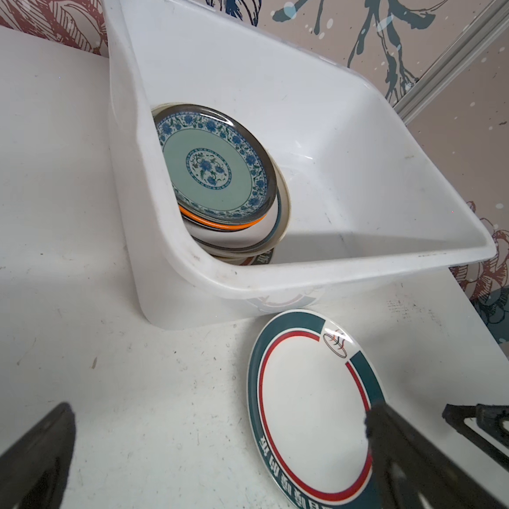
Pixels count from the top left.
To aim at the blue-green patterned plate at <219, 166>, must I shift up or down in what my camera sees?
up
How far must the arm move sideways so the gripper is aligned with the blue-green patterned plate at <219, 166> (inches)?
right 0.2 inches
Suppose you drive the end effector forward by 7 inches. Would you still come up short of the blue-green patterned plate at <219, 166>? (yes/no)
yes
